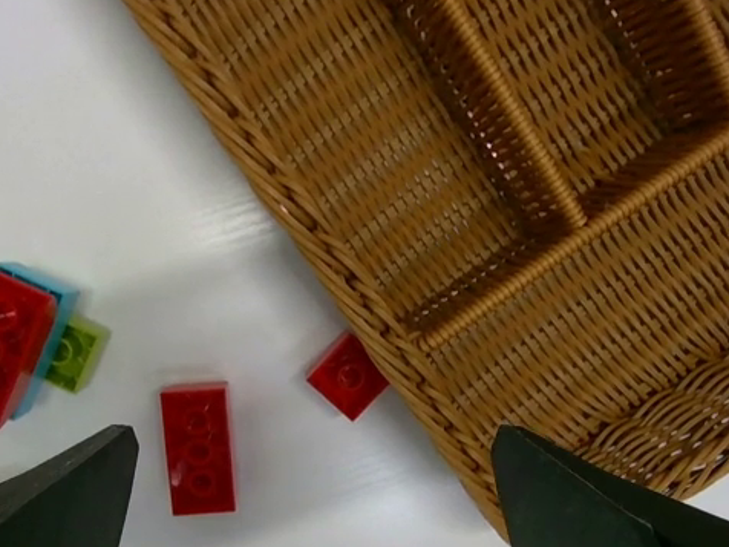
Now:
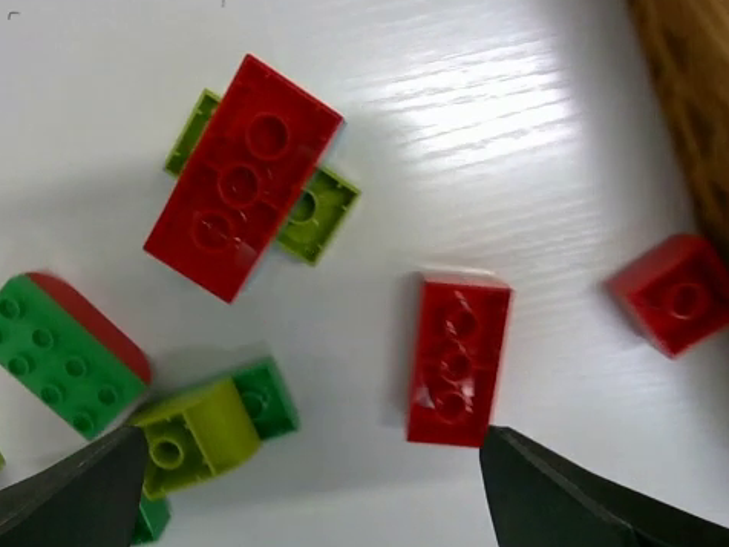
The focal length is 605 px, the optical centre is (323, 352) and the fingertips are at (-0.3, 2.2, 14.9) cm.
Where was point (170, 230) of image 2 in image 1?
out of view
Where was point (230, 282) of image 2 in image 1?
out of view
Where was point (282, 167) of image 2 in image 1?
[14, 333]
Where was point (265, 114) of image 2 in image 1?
out of view
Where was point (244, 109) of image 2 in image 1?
out of view
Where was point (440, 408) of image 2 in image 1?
[193, 485]
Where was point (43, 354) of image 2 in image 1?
out of view
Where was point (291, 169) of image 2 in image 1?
[21, 333]
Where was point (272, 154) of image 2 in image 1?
[6, 325]
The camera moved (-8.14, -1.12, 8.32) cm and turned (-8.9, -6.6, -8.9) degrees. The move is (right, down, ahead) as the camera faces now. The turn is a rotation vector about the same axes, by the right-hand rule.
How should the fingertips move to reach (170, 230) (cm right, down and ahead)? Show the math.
Same point in image 1: out of view, so can't triangulate
Depth ≈ 18.0 cm
Right of the camera = (x - centre x) × depth / focal length = (170 - 323) × 18.0 / 605 = -4.6 cm
Down from the camera = (y - centre y) × depth / focal length = (230 - 352) × 18.0 / 605 = -3.6 cm
Offset = (right, down, depth) - fingertips = (-4.6, -3.6, 18.0) - (-0.3, 2.2, 14.9) = (-4.3, -5.8, 3.1) cm
Between the fingers? no
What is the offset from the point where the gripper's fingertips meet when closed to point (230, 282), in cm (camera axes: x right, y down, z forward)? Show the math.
Same point in image 1: out of view, so can't triangulate
Depth ≈ 18.4 cm
Right of the camera = (x - centre x) × depth / focal length = (230 - 323) × 18.4 / 605 = -2.8 cm
Down from the camera = (y - centre y) × depth / focal length = (282 - 352) × 18.4 / 605 = -2.1 cm
Offset = (right, down, depth) - fingertips = (-2.8, -2.1, 18.4) - (-0.3, 2.2, 14.9) = (-2.5, -4.3, 3.5) cm
Between the fingers? no
